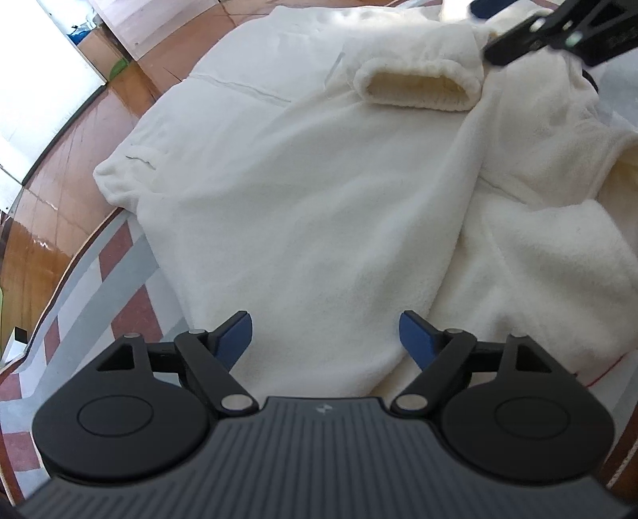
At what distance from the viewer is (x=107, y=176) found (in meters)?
0.366

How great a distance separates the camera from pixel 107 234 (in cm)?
31.6

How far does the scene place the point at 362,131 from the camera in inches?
8.84

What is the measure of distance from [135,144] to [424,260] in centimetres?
44.8

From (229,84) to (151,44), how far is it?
38.48 inches

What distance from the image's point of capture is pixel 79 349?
0.260 meters

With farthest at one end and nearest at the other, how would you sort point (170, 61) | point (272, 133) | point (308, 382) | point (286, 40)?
1. point (170, 61)
2. point (286, 40)
3. point (272, 133)
4. point (308, 382)

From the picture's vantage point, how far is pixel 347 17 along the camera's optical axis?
0.354 m

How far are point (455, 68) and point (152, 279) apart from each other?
1.063ft

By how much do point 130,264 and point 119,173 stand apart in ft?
0.599

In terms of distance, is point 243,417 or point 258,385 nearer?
point 243,417

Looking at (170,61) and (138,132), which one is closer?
(138,132)

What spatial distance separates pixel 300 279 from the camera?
0.184 meters

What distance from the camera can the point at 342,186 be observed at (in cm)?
20.8

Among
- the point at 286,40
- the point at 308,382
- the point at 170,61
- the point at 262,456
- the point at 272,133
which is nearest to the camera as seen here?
the point at 262,456

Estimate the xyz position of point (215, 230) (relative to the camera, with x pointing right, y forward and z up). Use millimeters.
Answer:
(-86, 224, 22)

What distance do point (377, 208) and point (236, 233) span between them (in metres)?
0.105

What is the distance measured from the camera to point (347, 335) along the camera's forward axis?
160mm

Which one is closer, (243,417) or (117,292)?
(243,417)

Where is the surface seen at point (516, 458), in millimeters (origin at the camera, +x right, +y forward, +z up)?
(36, 38, -38)

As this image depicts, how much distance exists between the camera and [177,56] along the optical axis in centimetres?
58.2

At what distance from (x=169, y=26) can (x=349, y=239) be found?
1.296 meters

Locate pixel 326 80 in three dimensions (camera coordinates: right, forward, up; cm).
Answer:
(0.2, 27.3, 18.7)
